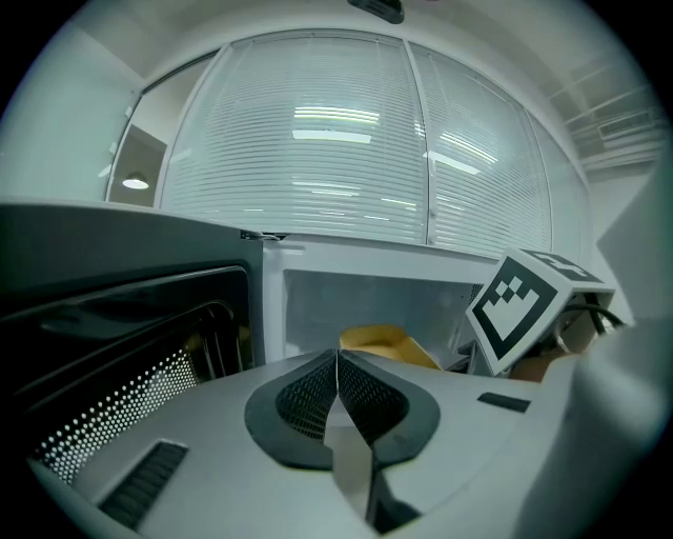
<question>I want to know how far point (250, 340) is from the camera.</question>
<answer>about 10.2 centimeters</answer>
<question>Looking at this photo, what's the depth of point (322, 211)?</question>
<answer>about 49.5 centimeters</answer>
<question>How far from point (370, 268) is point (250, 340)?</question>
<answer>about 11.0 centimeters</answer>
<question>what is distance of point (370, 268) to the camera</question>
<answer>about 13.2 centimeters</answer>
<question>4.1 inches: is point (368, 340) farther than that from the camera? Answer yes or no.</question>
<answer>yes</answer>
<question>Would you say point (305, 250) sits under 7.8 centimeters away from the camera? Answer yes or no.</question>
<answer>no</answer>
